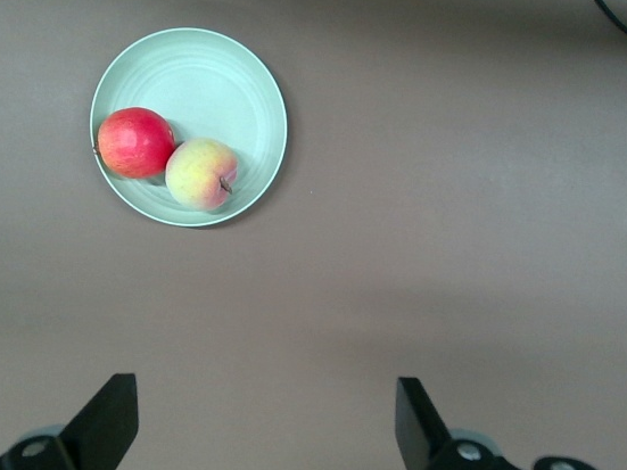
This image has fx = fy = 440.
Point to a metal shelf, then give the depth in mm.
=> I can't see the metal shelf here.
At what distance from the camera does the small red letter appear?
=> This photo doesn't show any small red letter.
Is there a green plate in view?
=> yes
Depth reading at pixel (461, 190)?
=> The depth is 551 mm.
